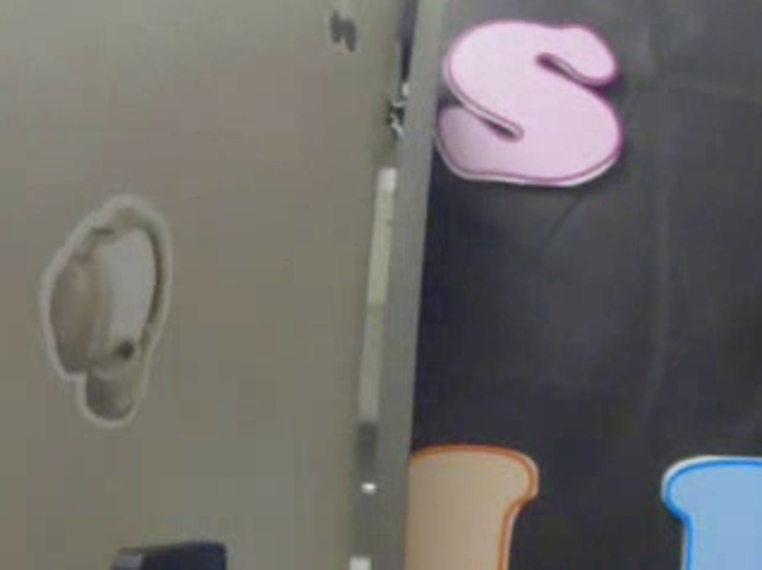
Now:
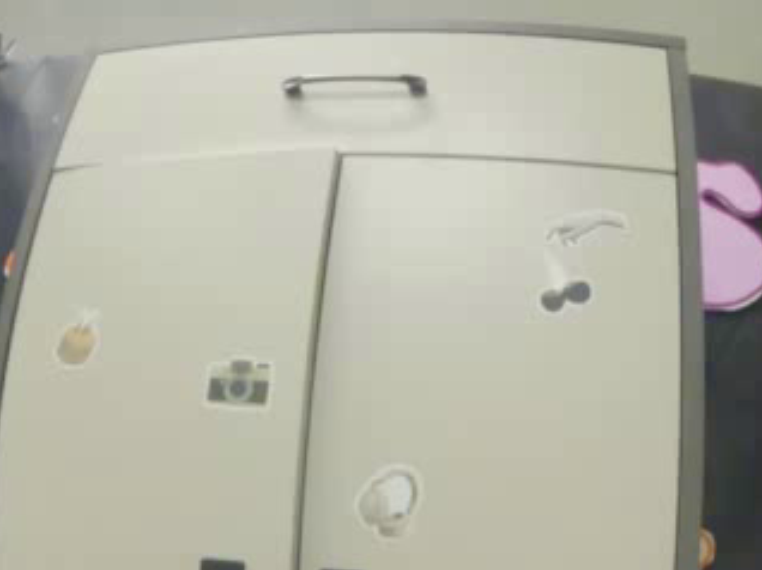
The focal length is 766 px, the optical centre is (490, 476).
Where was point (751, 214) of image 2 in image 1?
[597, 81]
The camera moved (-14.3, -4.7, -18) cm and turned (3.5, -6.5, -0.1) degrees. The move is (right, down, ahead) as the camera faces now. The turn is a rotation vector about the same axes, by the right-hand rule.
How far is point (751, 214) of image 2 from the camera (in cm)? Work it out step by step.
In image 1: (597, 81)
Lens distortion: too large to triangulate
Depth ≈ 91.7 cm
